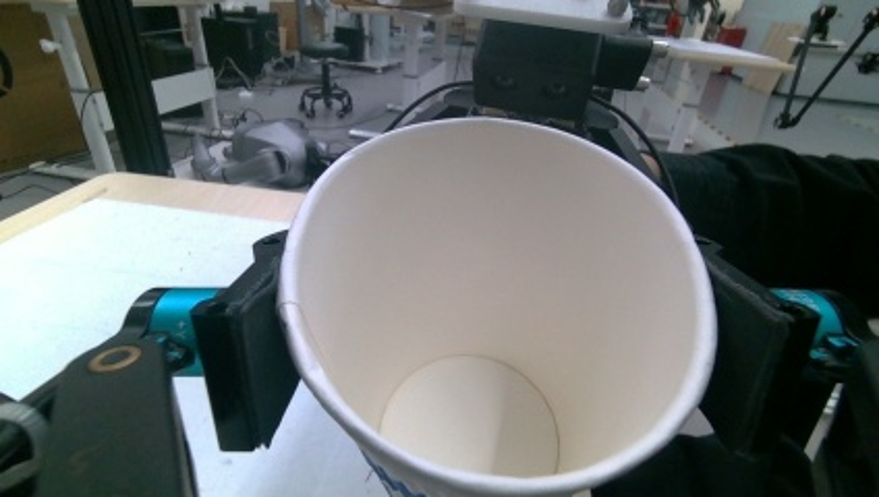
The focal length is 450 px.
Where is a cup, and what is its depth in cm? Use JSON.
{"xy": [488, 272], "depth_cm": 13.4}
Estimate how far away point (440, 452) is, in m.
0.123
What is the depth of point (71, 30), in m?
1.644
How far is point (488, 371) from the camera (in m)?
0.149
